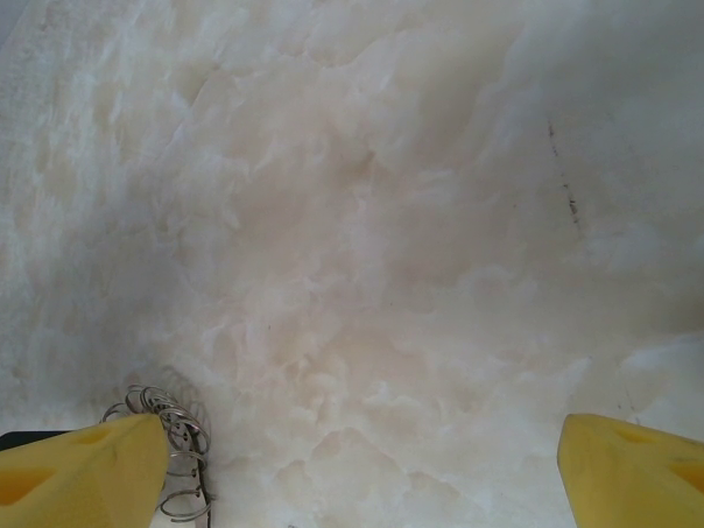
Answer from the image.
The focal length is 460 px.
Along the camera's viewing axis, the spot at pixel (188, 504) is 24.0 centimeters out.
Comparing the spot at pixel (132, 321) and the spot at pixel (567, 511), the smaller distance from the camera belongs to the spot at pixel (567, 511).
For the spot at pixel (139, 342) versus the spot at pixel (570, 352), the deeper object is the spot at pixel (139, 342).
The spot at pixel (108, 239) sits 32.7 centimeters from the camera.
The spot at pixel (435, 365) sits 15.5 centimeters from the camera.
